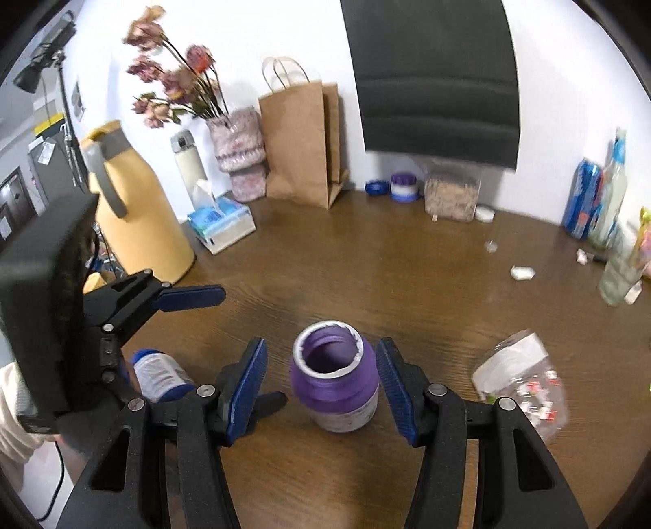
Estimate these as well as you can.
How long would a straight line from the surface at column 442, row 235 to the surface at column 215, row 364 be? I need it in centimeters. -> 38.5
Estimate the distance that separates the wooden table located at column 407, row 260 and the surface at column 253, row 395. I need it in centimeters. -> 30.7
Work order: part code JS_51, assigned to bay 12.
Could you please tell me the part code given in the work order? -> The part code is JS_51.
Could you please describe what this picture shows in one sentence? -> A robot's wrist camera looks over a dark wooden table holding a purple jar, a plastic bag, bottles, a tissue pack, a paper bag, a yellow jug and a vase of flowers, with black and blue gripper fingers in the foreground.
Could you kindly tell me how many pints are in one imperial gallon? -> Eight pints.
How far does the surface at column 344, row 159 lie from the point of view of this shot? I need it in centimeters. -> 53.5
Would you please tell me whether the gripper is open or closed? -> It is open.
